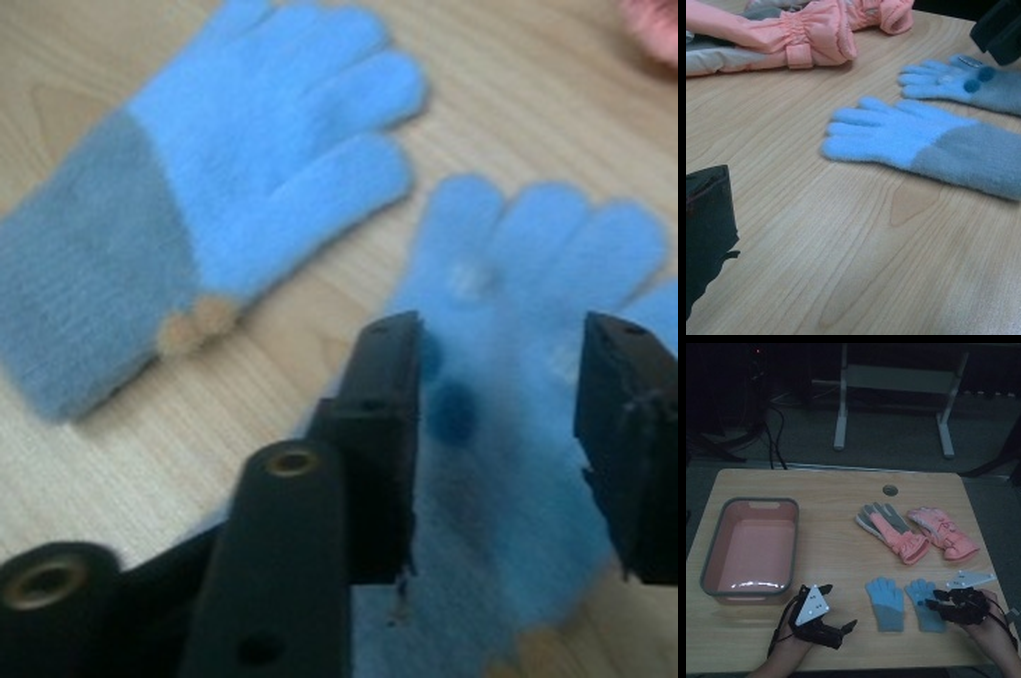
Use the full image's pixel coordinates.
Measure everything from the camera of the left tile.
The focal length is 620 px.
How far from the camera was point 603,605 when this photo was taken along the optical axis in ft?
0.379

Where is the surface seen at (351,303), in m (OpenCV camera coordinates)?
(0.004, -0.009, 0.153)

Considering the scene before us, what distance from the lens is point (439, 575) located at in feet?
0.308

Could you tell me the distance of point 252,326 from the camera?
0.512 feet

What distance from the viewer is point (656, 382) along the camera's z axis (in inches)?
2.81

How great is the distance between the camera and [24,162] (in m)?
0.191

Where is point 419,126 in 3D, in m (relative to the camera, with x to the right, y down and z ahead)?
(0.023, -0.060, 0.171)

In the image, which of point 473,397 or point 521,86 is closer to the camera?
point 473,397

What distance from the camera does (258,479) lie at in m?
0.068

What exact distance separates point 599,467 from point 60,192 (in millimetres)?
147

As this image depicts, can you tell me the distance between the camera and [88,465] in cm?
15.0

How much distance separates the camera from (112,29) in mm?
208

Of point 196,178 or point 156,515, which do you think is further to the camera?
point 196,178

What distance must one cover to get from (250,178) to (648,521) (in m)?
0.128

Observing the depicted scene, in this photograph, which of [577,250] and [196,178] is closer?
[577,250]

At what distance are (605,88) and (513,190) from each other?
4.5cm
